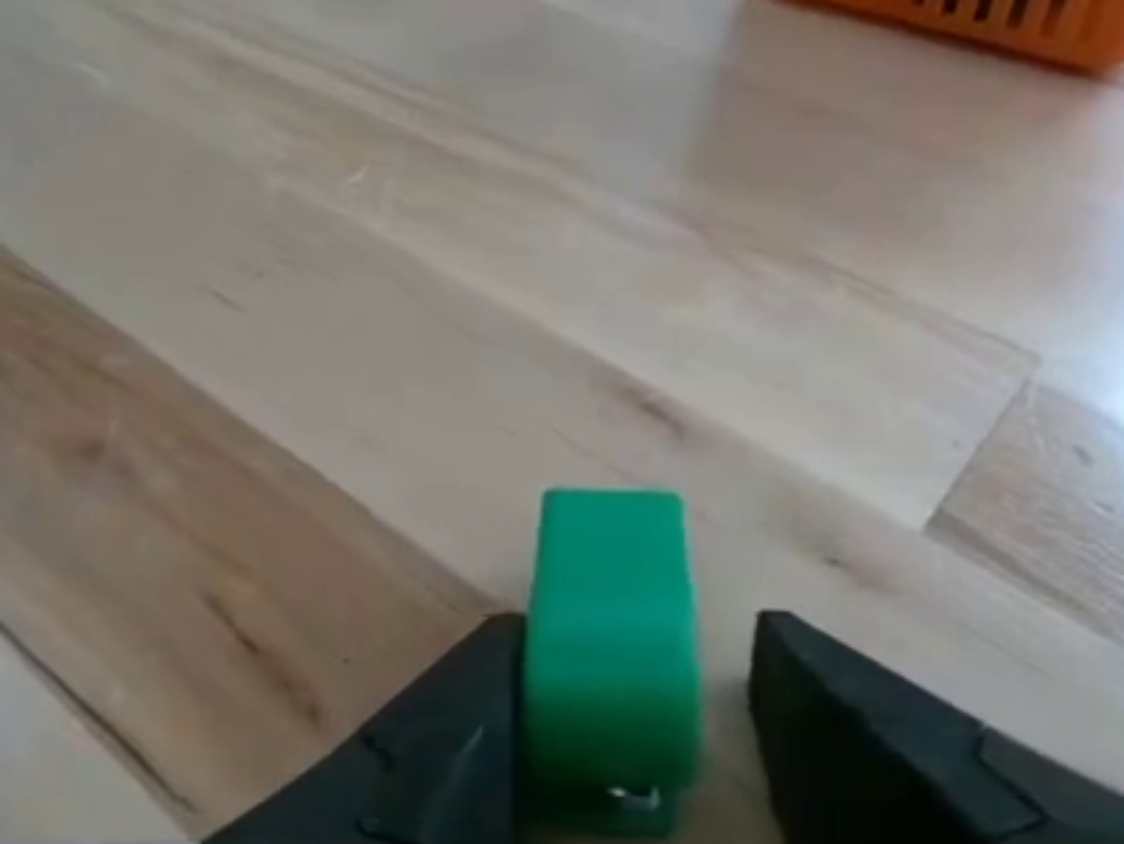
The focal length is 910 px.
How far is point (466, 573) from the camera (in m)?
0.114
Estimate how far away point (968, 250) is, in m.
0.158
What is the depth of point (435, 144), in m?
0.172
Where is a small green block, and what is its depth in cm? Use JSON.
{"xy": [612, 640], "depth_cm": 8.8}
